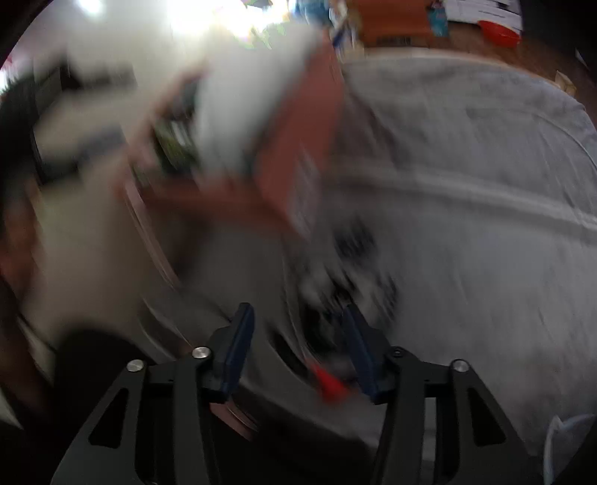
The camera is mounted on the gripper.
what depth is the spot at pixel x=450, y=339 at around 162 millimetres
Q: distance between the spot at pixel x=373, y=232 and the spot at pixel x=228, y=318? around 201 millimetres
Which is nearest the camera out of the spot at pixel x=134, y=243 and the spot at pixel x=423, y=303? the spot at pixel x=423, y=303
